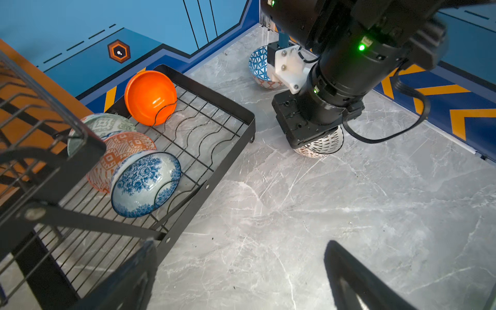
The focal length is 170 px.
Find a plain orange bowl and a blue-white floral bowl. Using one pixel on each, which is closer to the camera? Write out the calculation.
Plain orange bowl: pixel (150, 95), depth ≈ 39.5 cm
Blue-white floral bowl: pixel (145, 179), depth ≈ 33.7 cm
Depths: 33.7 < 39.5
Closer: blue-white floral bowl
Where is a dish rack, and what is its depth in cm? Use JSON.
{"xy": [57, 213], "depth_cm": 11.9}
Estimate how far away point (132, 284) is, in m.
0.070
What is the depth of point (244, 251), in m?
0.306
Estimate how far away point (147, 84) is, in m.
0.376
